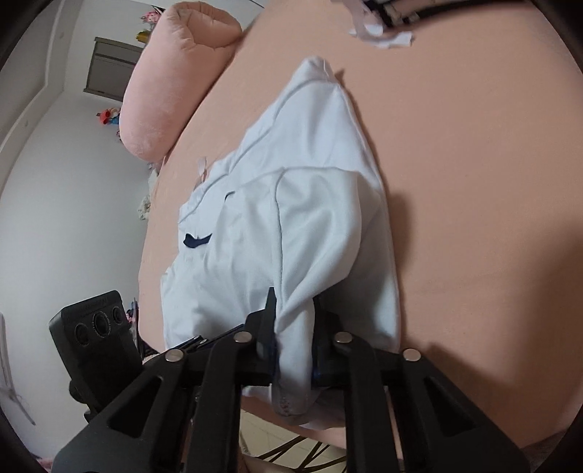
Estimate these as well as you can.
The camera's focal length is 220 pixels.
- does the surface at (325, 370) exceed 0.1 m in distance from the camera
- no
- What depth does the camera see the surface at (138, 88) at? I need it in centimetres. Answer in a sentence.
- Along the camera's viewing axis, the surface at (138, 88) is 60.5 cm out.
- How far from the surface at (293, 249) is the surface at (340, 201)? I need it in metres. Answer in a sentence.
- Between the surface at (340, 201) and the surface at (293, 249), the distance is 0.027 m.
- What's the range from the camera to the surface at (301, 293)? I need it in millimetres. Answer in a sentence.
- The depth of the surface at (301, 293) is 85 mm.
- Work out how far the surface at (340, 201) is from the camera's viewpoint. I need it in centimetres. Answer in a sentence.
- From the lens, the surface at (340, 201) is about 8.6 cm away.
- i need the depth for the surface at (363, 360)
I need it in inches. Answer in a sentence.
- The surface at (363, 360) appears at a camera distance of 2.6 in.
